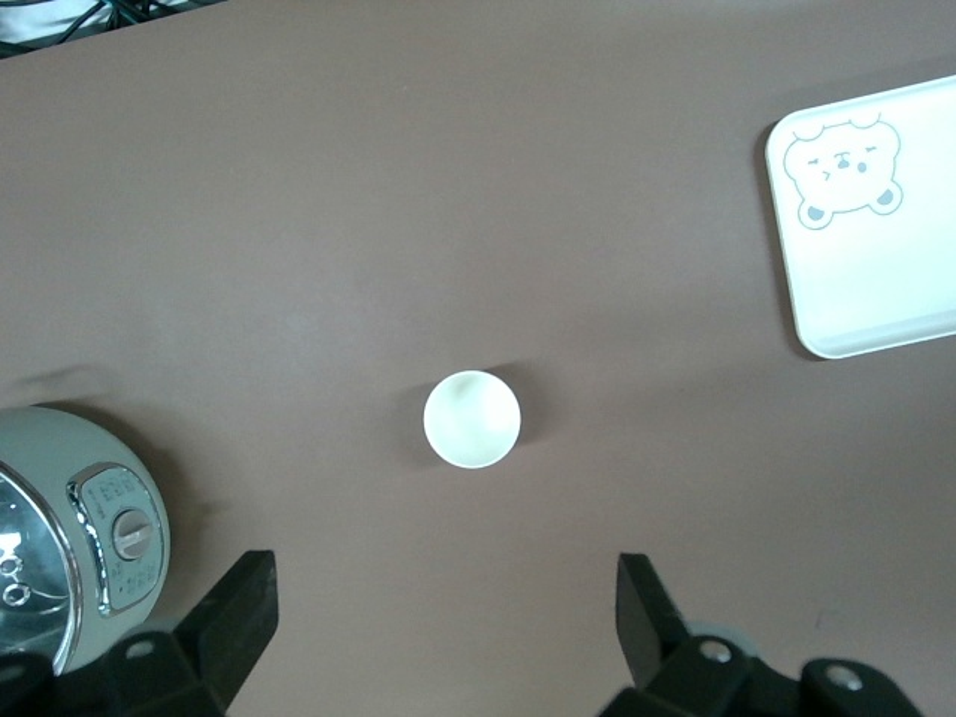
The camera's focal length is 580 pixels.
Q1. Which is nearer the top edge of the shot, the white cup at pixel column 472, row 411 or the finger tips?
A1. the white cup at pixel column 472, row 411

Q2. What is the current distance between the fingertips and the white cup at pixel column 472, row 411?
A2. 355 mm

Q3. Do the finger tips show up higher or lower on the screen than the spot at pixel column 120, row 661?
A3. higher

